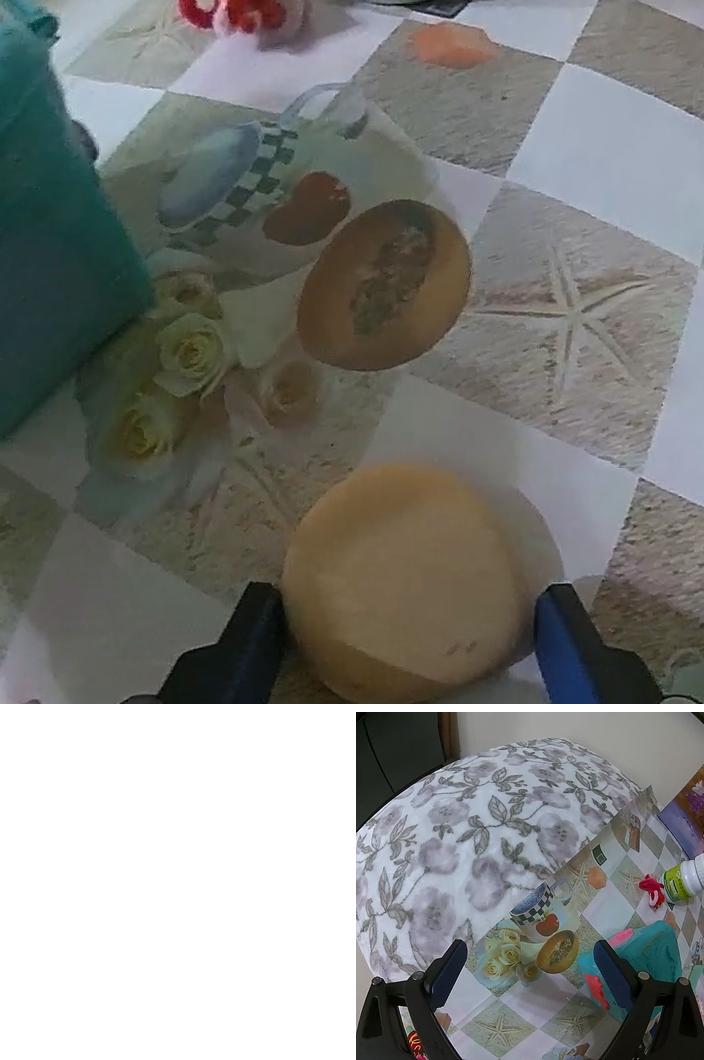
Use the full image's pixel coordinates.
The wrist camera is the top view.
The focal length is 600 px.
The round tan sponge at (406, 579) measures 48 mm across.
The camera's distance to the round tan sponge at (406, 579) comes out to 114 mm.
